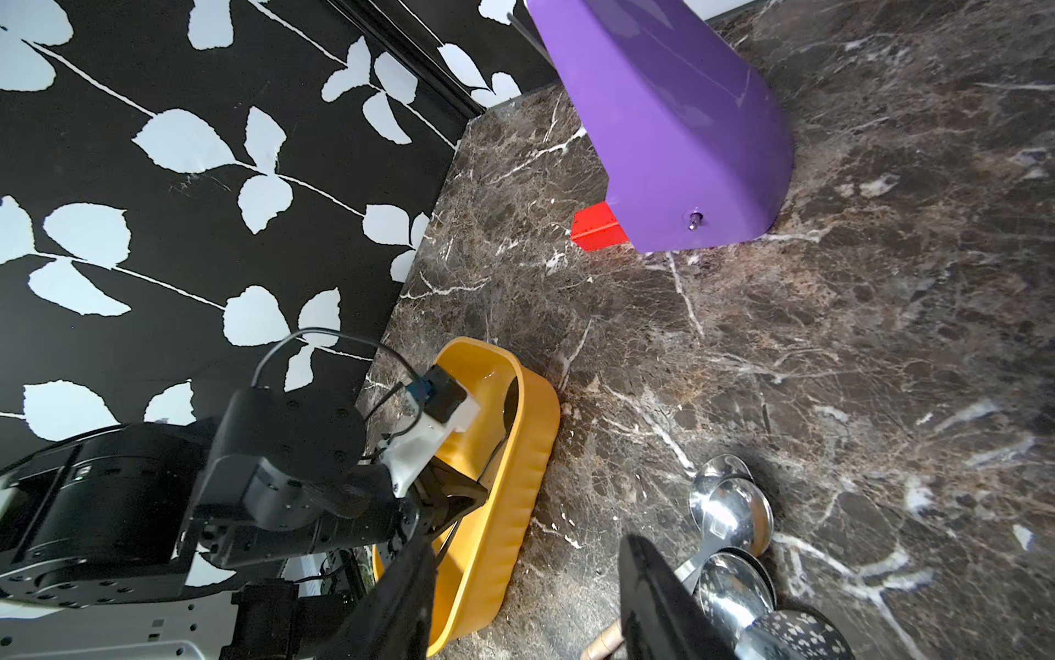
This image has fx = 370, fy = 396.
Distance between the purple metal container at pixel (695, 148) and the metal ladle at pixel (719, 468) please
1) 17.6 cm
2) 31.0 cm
1) 17.6 cm

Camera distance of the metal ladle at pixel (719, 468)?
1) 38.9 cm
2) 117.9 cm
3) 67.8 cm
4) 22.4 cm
4) 22.4 cm

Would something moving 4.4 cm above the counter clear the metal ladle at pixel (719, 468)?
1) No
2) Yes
2) Yes

